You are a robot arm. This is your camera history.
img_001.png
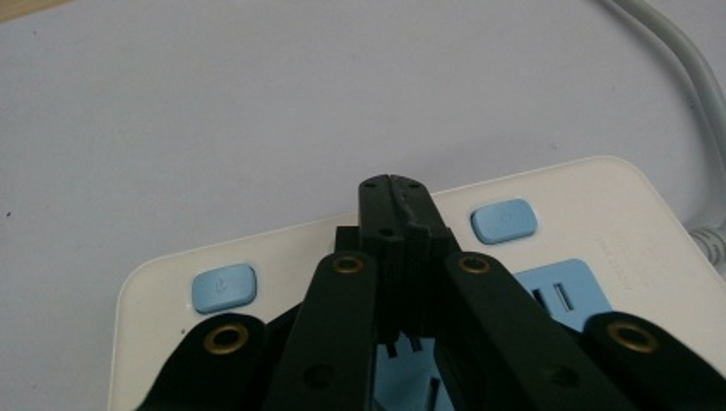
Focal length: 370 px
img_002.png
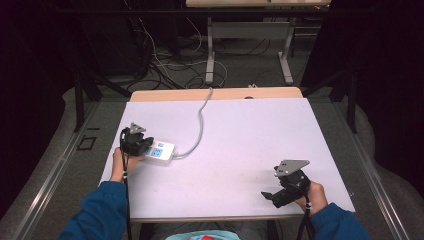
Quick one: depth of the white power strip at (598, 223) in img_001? 10.8 cm
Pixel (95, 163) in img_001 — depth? 16.9 cm
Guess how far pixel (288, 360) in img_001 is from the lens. 5.1 cm
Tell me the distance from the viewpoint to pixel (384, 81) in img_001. 18.1 cm
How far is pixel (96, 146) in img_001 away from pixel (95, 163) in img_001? 1.0 cm
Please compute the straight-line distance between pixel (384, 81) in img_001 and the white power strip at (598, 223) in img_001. 11.4 cm
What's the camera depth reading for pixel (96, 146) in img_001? 17.4 cm
